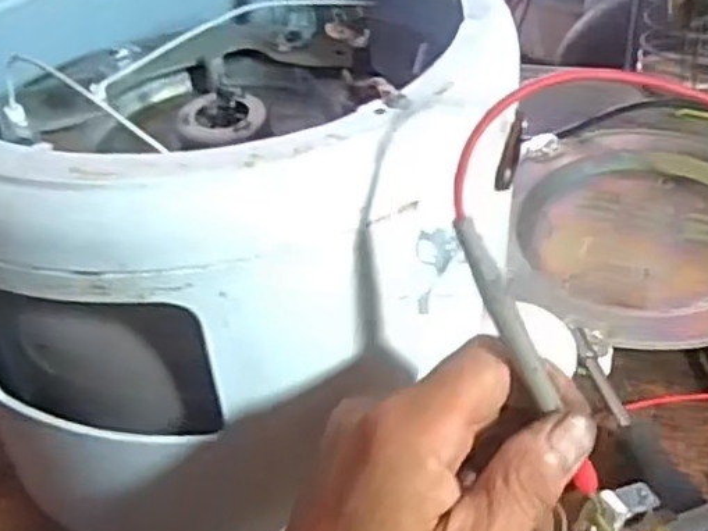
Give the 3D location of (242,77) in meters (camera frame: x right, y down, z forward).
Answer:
(-0.056, -0.097, 0.447)

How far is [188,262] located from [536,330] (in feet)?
0.708

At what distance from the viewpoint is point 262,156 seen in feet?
0.902

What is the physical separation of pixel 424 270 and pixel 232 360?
76 millimetres

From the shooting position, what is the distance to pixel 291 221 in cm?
28.2

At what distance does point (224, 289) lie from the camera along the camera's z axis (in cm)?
29.0

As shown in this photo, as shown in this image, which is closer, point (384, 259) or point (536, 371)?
point (536, 371)

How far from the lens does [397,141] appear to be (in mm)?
287

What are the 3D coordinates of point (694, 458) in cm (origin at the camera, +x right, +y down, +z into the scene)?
(17.1, 9.7, 41.7)

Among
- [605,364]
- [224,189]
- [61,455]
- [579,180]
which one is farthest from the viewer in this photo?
[579,180]

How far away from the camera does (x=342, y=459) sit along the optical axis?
27.1 centimetres

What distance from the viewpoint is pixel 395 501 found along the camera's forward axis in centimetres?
25.7

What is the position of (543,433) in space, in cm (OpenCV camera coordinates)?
(6.1, 5.4, 27.4)

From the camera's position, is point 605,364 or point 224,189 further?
point 605,364

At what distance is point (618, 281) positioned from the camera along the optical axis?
1.648ft

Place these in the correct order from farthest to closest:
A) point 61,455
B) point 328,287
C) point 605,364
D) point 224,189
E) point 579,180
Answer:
point 579,180 > point 605,364 > point 61,455 > point 328,287 > point 224,189

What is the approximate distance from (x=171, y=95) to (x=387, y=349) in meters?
0.209

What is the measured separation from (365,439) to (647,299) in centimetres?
27.8

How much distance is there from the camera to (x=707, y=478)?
0.411 metres

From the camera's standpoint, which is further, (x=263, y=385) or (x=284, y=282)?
(x=263, y=385)

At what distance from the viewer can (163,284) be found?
0.940ft

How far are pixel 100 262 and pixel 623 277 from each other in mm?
328

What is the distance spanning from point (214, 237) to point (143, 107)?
192 mm
